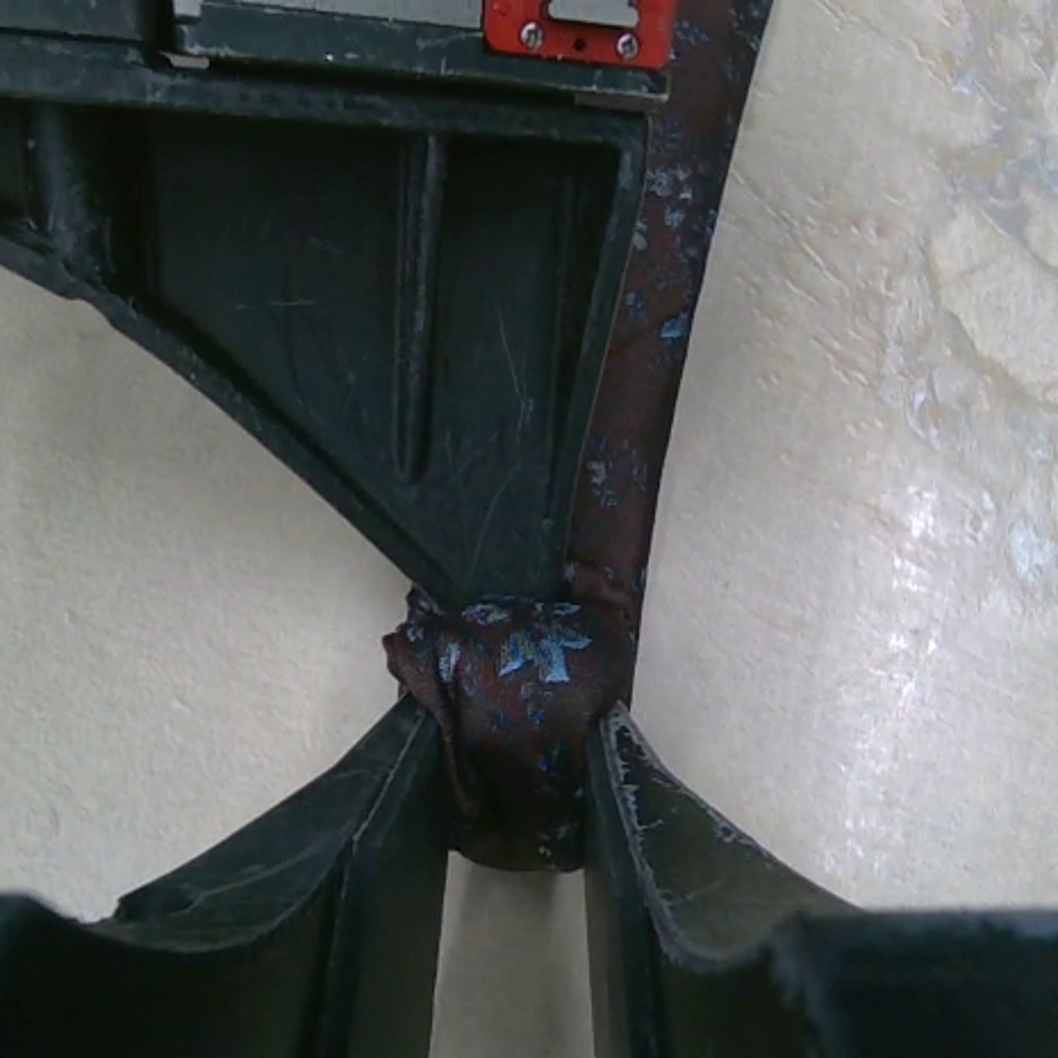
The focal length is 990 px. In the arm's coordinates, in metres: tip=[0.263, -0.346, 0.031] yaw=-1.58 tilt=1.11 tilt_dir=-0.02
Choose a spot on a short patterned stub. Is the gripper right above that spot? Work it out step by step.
Short patterned stub: pixel (515, 670)
Going straight down, the gripper lands at: (516, 711)
Gap right in the picture ≈ 0.000 m
Gap up in the picture ≈ 0.005 m
Picture right, in the arm's axes = (cos(yaw), sin(yaw)) = (cos(-1.58), sin(-1.58)) = (-0.009, -1.000)
Picture up, in the arm's axes = (-sin(yaw), cos(yaw)) = (1.000, -0.009)
Move = gap right × picture right + gap up × picture up = 0.000 × (-0.009, -1.000) + 0.005 × (1.000, -0.009) = (0.005, 0.000) m
New position = tip + move = (0.263, -0.346) + (0.005, 0.000) = (0.268, -0.346) m
Length of the move = √(0.005² + 0.000²) = 0.005 m
Lined up (within 0.02 m)? 0.005 < 0.02, so yes
